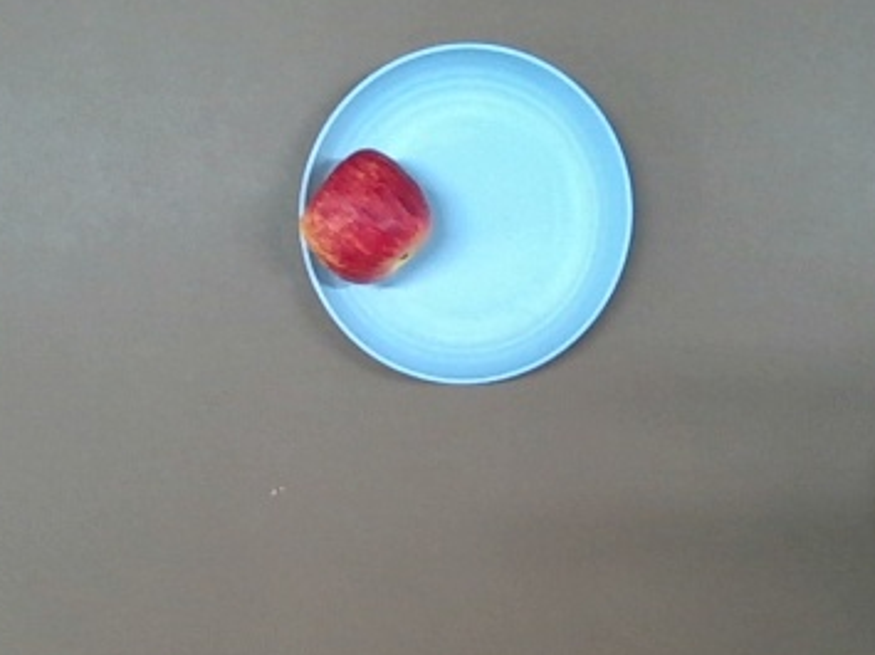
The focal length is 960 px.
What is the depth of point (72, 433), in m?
0.636
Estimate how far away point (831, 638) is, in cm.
64.7
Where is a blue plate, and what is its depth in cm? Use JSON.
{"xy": [505, 142], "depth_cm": 58.2}
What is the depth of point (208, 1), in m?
0.578
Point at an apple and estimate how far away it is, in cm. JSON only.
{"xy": [367, 216], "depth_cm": 53.2}
